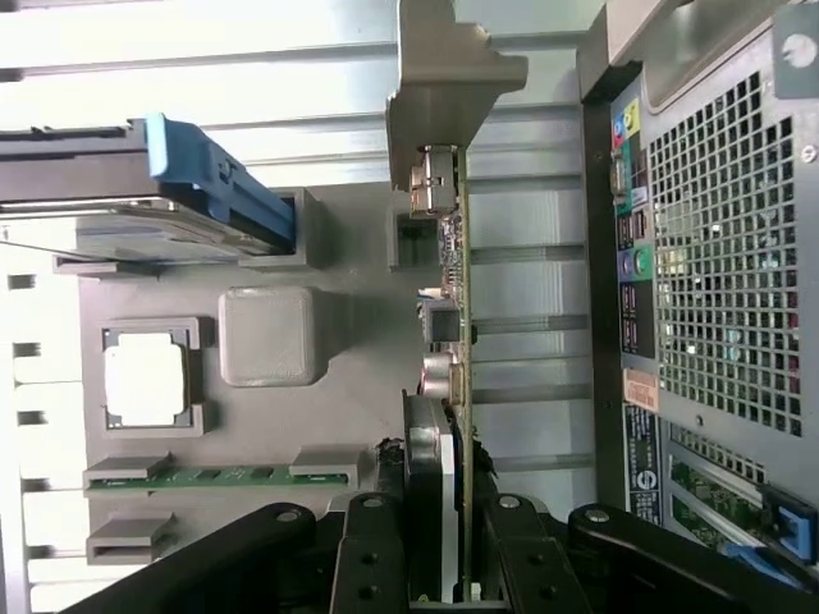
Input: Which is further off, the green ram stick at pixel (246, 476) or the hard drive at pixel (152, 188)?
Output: the green ram stick
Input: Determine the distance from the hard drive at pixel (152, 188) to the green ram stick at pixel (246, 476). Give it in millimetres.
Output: 184 mm
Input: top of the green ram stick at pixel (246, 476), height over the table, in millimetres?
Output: 30 mm
